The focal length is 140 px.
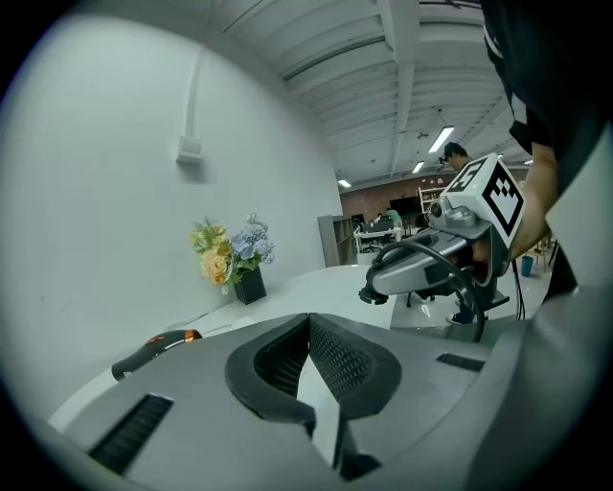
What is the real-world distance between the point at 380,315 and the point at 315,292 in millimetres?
242

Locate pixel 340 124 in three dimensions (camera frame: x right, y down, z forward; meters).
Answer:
(0.655, -2.341, 2.283)

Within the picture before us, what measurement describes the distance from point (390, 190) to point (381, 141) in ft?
6.377

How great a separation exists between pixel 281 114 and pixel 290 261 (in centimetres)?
123.6

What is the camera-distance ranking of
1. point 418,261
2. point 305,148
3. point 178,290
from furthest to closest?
point 305,148
point 178,290
point 418,261

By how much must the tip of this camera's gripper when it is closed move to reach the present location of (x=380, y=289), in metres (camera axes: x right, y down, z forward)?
(0.072, -0.005, 0.032)

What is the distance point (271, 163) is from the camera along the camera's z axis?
2.734 feet

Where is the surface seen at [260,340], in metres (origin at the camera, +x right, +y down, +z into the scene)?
(-0.025, 0.051, 0.066)

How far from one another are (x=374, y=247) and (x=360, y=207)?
1490 mm

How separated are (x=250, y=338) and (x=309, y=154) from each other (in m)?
1.685

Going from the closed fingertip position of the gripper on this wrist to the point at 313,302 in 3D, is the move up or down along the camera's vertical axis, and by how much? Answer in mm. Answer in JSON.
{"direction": "down", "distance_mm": 131}

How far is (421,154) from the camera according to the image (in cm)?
340.2

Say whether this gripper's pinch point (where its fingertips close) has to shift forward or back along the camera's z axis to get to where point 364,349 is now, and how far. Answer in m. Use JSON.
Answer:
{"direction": "back", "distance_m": 0.056}

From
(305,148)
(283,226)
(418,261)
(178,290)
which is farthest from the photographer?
(305,148)

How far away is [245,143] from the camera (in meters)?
0.648

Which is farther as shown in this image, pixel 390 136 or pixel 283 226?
pixel 390 136

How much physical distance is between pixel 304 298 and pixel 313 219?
36.17 inches

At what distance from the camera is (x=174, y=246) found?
0.369 meters

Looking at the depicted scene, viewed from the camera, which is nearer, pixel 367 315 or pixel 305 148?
pixel 367 315

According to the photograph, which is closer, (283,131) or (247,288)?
(247,288)

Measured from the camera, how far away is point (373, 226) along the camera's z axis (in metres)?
3.923

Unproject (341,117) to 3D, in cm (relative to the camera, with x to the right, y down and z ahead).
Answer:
(63.0, -231.1, 207.9)

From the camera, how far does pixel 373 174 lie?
427.7cm

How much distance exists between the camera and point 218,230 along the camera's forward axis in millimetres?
367

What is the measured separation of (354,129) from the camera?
2.488 metres

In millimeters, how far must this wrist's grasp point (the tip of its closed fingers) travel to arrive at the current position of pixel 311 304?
343

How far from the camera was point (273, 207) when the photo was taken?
2.689ft
